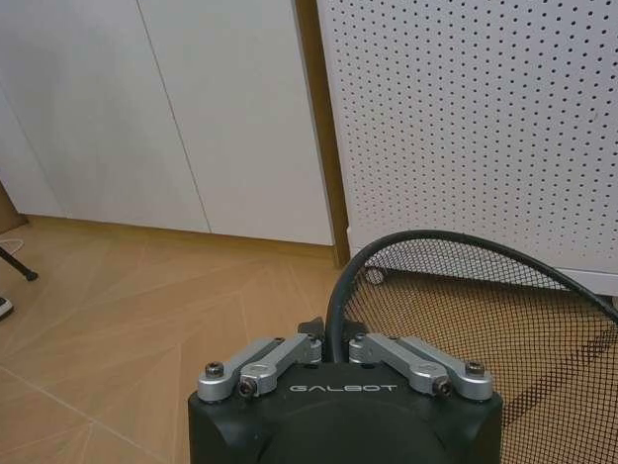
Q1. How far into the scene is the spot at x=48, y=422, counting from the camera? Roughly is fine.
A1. 27 inches

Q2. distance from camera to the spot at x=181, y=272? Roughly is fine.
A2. 43 inches

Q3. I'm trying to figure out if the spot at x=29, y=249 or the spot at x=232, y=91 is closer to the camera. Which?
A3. the spot at x=232, y=91

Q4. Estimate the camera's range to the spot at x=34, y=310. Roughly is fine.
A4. 42 inches

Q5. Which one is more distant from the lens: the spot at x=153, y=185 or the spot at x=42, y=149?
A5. the spot at x=42, y=149

